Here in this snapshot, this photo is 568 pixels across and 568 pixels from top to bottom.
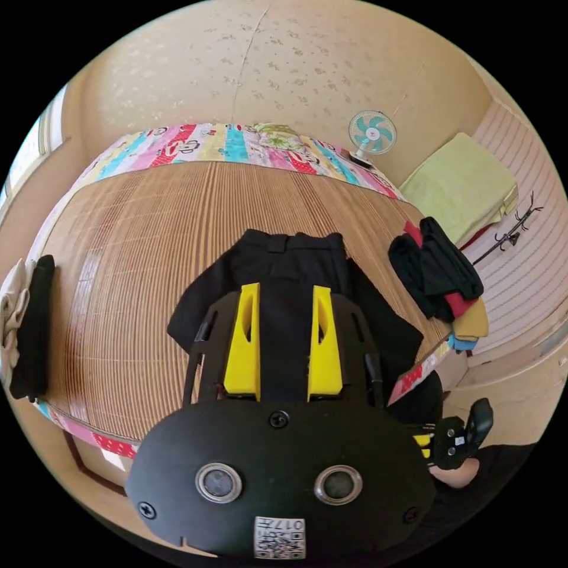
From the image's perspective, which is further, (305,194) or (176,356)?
(305,194)

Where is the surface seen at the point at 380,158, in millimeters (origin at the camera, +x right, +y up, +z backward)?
(1016, 1397, -1279)

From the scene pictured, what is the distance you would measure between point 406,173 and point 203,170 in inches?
88.14

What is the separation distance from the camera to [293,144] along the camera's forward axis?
2.758ft

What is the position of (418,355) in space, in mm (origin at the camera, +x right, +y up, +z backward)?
(404, -202, -391)

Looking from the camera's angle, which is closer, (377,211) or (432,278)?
(432,278)

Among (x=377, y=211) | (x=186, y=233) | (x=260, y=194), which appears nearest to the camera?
(x=186, y=233)

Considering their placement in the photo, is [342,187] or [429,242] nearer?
[429,242]

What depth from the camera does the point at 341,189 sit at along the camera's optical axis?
0.719 m

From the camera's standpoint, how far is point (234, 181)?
0.516m

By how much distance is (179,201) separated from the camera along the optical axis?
408 millimetres

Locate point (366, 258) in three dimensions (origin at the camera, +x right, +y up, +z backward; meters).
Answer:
(0.272, 0.104, -0.519)

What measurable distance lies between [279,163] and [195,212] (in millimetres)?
551

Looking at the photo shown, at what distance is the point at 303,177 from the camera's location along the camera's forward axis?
26.40 inches

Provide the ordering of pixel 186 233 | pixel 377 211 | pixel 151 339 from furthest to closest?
pixel 377 211 > pixel 186 233 > pixel 151 339

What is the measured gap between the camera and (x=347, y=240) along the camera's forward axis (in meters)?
0.530

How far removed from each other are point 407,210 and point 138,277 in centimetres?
143.5

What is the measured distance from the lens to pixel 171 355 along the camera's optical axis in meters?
0.243

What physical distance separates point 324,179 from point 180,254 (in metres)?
0.752

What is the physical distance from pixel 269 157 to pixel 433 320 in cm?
105.9

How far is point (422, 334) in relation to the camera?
432mm

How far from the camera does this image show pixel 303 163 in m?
0.771

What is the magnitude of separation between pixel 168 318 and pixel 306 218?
1.583ft
